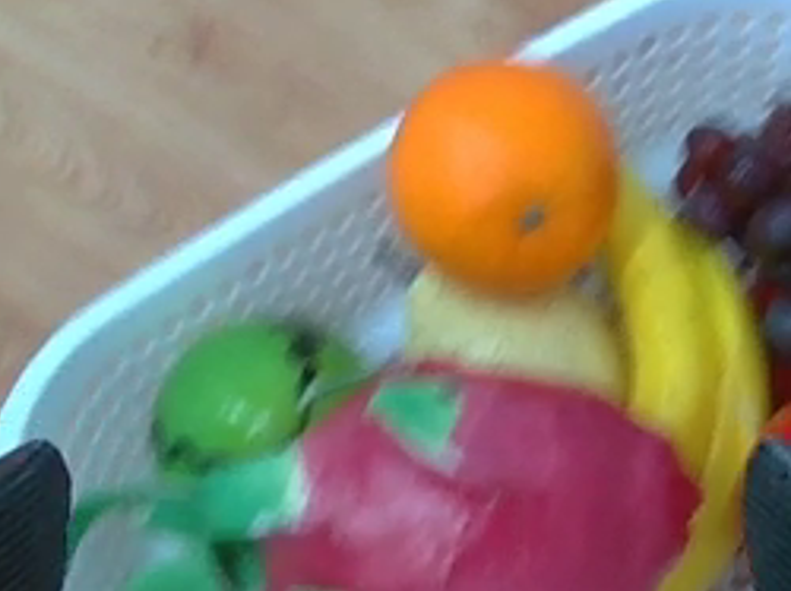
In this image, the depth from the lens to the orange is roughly 36.4 centimetres.
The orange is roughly 7.1 centimetres across.
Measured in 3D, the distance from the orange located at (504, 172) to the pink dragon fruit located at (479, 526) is 11.5 centimetres.
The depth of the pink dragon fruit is 29.9 centimetres.
